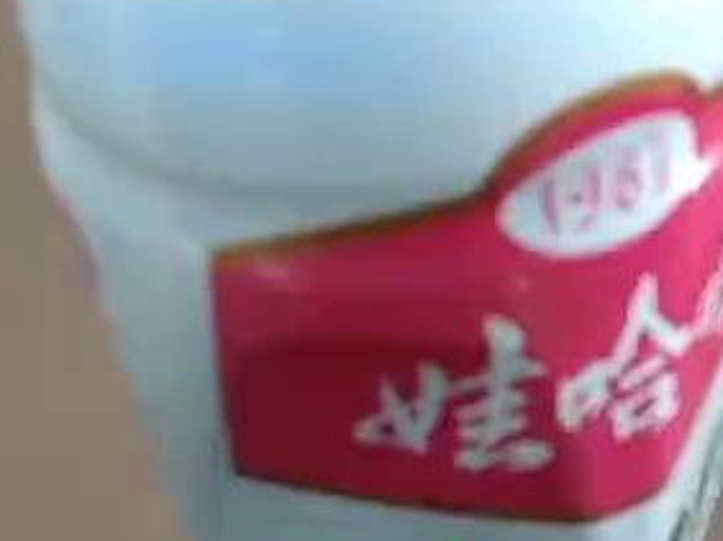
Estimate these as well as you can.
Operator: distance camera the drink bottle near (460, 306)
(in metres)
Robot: 0.059 m
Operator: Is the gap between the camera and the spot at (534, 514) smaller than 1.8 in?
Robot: no
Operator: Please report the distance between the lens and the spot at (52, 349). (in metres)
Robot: 0.262 m
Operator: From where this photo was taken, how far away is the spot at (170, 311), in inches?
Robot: 2.5 in
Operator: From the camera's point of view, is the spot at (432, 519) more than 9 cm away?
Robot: no
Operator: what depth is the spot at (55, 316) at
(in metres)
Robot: 0.269 m
